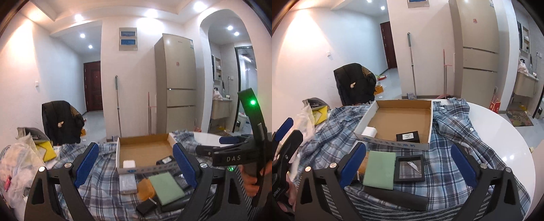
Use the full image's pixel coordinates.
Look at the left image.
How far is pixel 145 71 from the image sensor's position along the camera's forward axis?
169.3cm

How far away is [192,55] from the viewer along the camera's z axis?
121.8 centimetres

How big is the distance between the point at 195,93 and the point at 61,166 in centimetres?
170.5

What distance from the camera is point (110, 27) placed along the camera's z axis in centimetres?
137.4

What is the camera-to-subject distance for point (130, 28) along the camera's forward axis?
142.7 cm

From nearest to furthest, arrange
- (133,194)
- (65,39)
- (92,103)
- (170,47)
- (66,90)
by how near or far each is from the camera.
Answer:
(133,194) < (170,47) < (65,39) < (66,90) < (92,103)

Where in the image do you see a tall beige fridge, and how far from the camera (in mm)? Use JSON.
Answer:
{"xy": [177, 85], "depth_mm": 1321}

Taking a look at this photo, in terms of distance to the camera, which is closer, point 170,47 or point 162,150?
point 162,150

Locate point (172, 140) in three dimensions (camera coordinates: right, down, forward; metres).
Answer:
(0.161, 0.113, 0.430)

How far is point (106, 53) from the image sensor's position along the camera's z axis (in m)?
1.52

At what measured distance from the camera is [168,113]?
55.94 inches

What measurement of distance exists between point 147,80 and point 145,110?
1.734ft

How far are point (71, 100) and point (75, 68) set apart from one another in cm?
121.9

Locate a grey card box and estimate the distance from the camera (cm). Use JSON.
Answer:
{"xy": [128, 183], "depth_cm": 24.5}

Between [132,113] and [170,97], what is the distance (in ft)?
2.45

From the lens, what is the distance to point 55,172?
5.6 cm

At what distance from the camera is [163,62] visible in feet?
4.24

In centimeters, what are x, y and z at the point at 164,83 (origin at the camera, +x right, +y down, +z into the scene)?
(40.4, -43.5, 139.8)

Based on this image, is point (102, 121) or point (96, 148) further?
point (102, 121)
